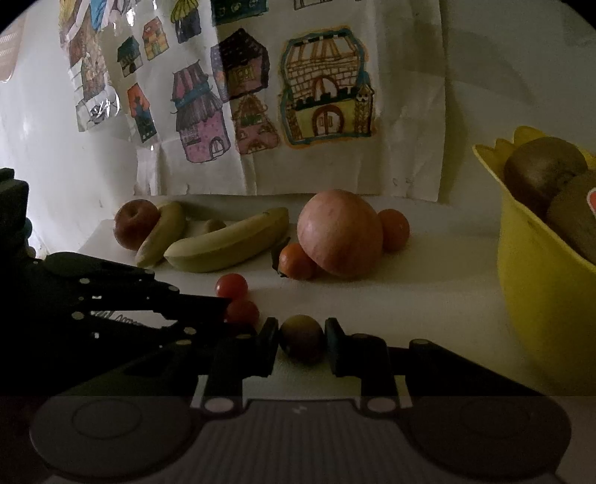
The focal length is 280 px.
The difference in camera distance, pixel (407, 146) minus pixel (508, 268), is 7.7 cm.
Of the small kiwi at (301, 336) and pixel (132, 181), the more remote from the camera is pixel (132, 181).
Pixel (110, 408) appears at a camera distance of 4.5 cm.
The range from the camera to pixel (274, 263) is 23.3 cm.
A straight line from the small kiwi at (301, 336) to pixel (508, 268) would be 12.7 cm long.
Pixel (110, 408) and pixel (274, 263) are 19.2 cm apart.
The direct distance between pixel (336, 257) and pixel (132, 181) works out to 36.2 cm.
The estimated depth of pixel (225, 251) from the camera is 23.9 cm.
